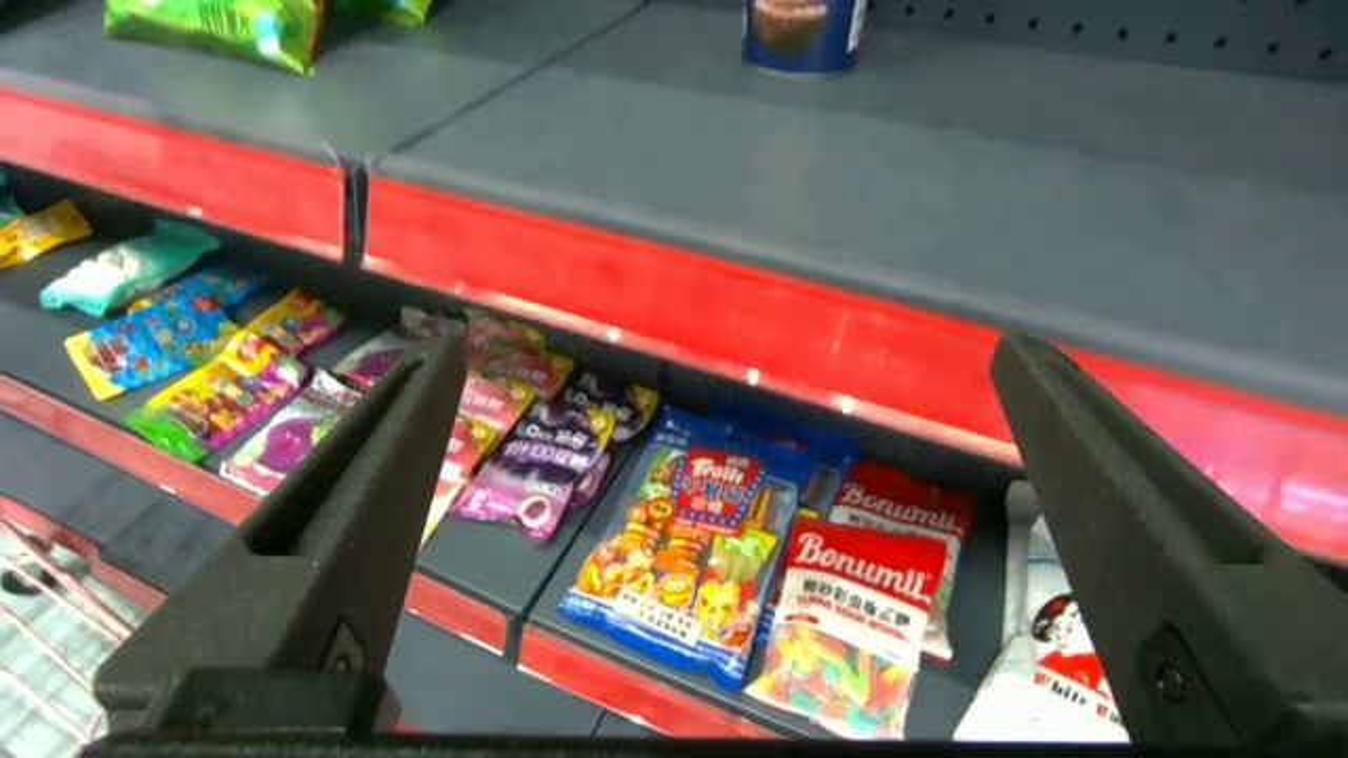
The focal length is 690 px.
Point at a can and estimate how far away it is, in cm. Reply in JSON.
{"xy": [797, 51], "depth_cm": 36.4}
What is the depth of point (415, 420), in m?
0.10
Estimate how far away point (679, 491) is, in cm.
63.8
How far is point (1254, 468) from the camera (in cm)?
19.9
